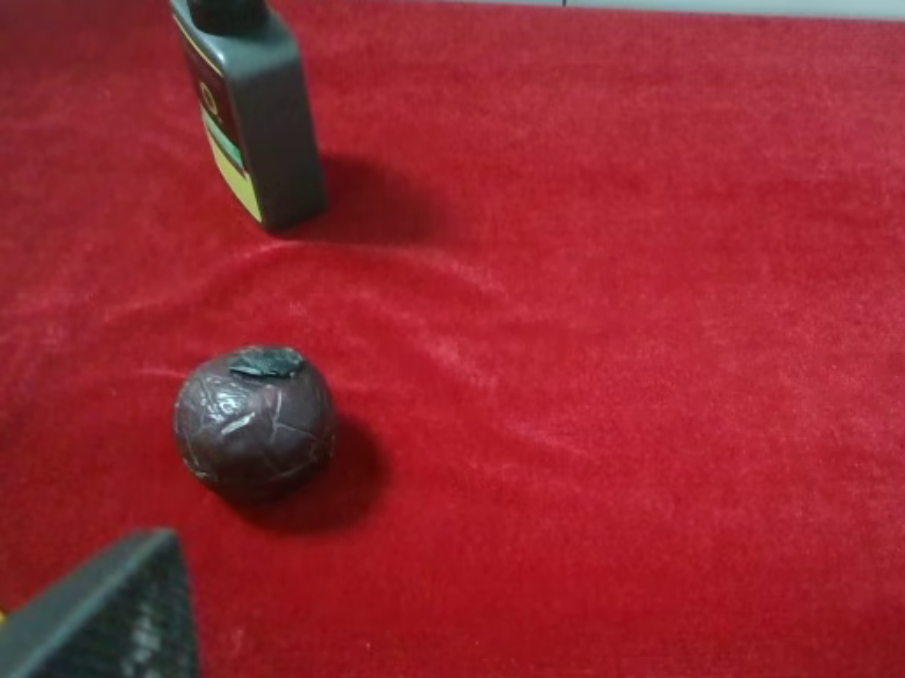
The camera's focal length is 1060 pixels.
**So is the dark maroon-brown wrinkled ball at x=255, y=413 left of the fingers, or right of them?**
Should be left.

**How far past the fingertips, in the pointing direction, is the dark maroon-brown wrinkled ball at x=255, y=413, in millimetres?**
245 millimetres from the fingertips.

